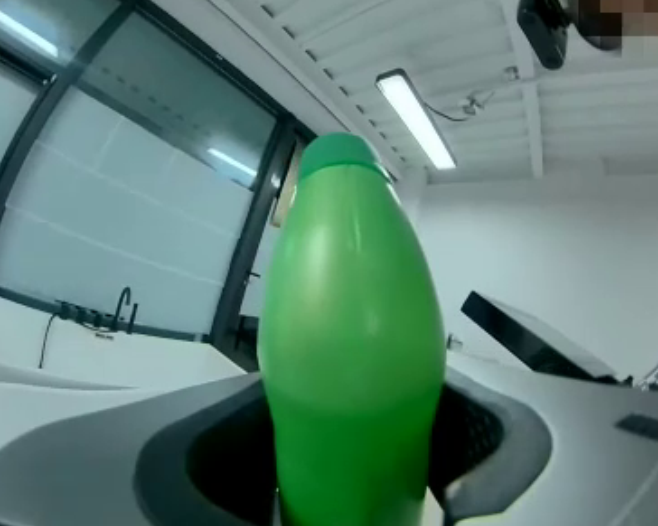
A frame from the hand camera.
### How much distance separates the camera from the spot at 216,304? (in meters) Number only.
1.936

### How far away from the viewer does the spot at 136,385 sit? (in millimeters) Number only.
949

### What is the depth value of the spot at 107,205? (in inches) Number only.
51.1

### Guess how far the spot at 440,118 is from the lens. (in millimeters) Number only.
1991

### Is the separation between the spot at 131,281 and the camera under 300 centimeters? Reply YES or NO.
YES

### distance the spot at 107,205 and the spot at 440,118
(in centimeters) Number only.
250.7

